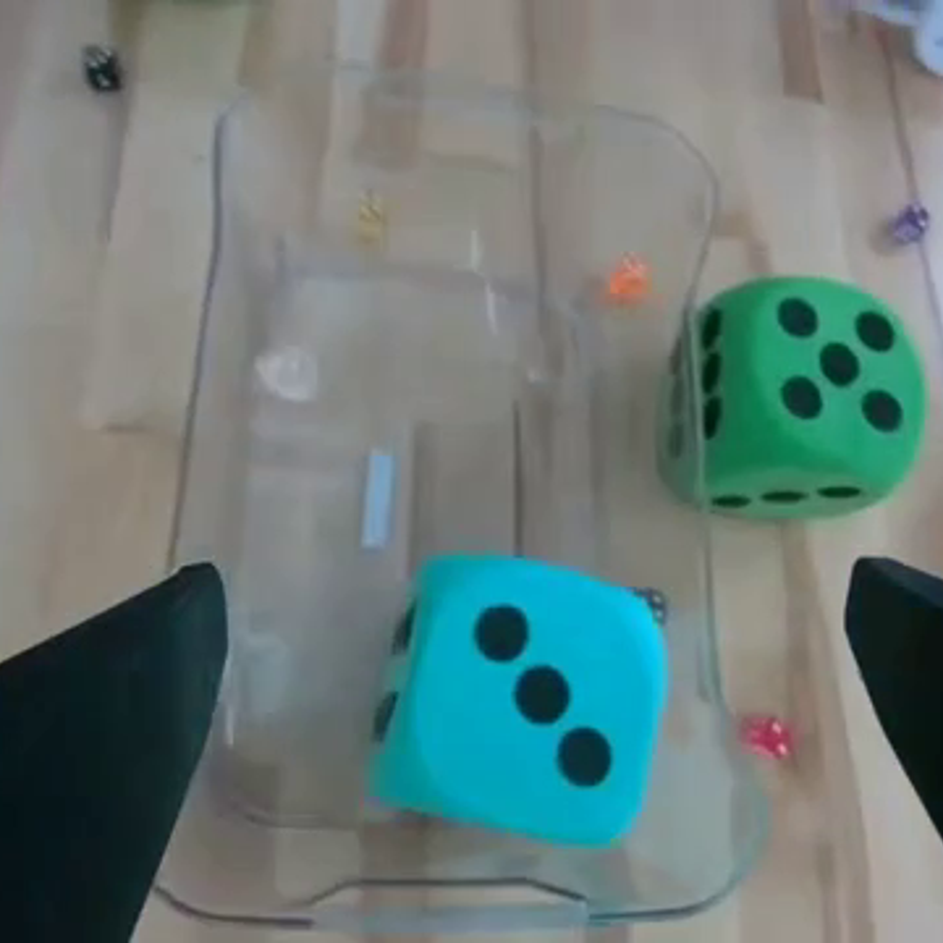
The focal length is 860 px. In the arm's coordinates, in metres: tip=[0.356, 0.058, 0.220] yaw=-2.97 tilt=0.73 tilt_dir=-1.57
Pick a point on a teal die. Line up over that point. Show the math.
Teal die: at (522, 705)
Going straight down, the gripper lands at: (440, 716)
Offset right in the picture: about 0.024 m
Offset up in the picture: about 0.003 m
Picture right, in the arm's axes = (cos(yaw), sin(yaw)) = (cos(-2.97), sin(-2.97)) = (-0.985, -0.171)
Picture up, in the arm's axes = (-sin(yaw), cos(yaw)) = (0.171, -0.985)
Move = offset right * picture right + offset up * picture up = 0.024 * (-0.985, -0.171) + 0.003 * (0.171, -0.985) = (-0.023, -0.007) m
Target = tip + move = (0.356, 0.058) + (-0.023, -0.007) = (0.333, 0.051) m
Length of the move = sqrt((-0.023)^2 + (-0.007)^2) = 0.024 m
Already lined up (within 0.02 m)? 0.024 >= 0.02, so no
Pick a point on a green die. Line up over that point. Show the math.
Green die: at (795, 388)
Going straight down, the gripper lands at: (440, 716)
Offset right in the picture: about 0.128 m
Offset up in the picture: about 0.116 m
Picture right, in the arm's axes = (cos(yaw), sin(yaw)) = (cos(-2.97), sin(-2.97)) = (-0.985, -0.171)
Picture up, in the arm's axes = (-sin(yaw), cos(yaw)) = (0.171, -0.985)
Move = offset right * picture right + offset up * picture up = 0.128 * (-0.985, -0.171) + 0.116 * (0.171, -0.985) = (-0.106, -0.136) m
Target = tip + move = (0.356, 0.058) + (-0.106, -0.136) = (0.250, -0.078) m
Length of the move = sqrt((-0.106)^2 + (-0.136)^2) = 0.172 m
Already lined up (within 0.02 m)? 0.172 >= 0.02, so no
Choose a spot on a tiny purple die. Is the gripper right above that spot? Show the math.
Tiny purple die: at (912, 218)
Going straight down, the gripper lands at: (440, 716)
Offset right in the picture: about 0.250 m
Offset up in the picture: about 0.257 m
Picture right, in the arm's axes = (cos(yaw), sin(yaw)) = (cos(-2.97), sin(-2.97)) = (-0.985, -0.171)
Picture up, in the arm's axes = (-sin(yaw), cos(yaw)) = (0.171, -0.985)
Move = offset right * picture right + offset up * picture up = 0.250 * (-0.985, -0.171) + 0.257 * (0.171, -0.985) = (-0.202, -0.296) m
Target = tip + move = (0.356, 0.058) + (-0.202, -0.296) = (0.154, -0.238) m
Length of the move = sqrt((-0.202)^2 + (-0.296)^2) = 0.358 m
Lined up (within 0.02 m)? 0.358 >= 0.02, so no
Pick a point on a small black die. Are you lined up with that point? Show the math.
Small black die: at (103, 69)
Going straight down, the gripper lands at: (440, 716)
Offset right in the picture: about -0.147 m
Offset up in the picture: about 0.273 m
Picture right, in the arm's axes = (cos(yaw), sin(yaw)) = (cos(-2.97), sin(-2.97)) = (-0.985, -0.171)
Picture up, in the arm's axes = (-sin(yaw), cos(yaw)) = (0.171, -0.985)
Move = offset right * picture right + offset up * picture up = -0.147 * (-0.985, -0.171) + 0.273 * (0.171, -0.985) = (0.191, -0.244) m
Target = tip + move = (0.356, 0.058) + (0.191, -0.244) = (0.547, -0.186) m
Length of the move = sqrt(0.191^2 + (-0.244)^2) = 0.310 m
Lined up (within 0.02 m)? 0.310 >= 0.02, so no
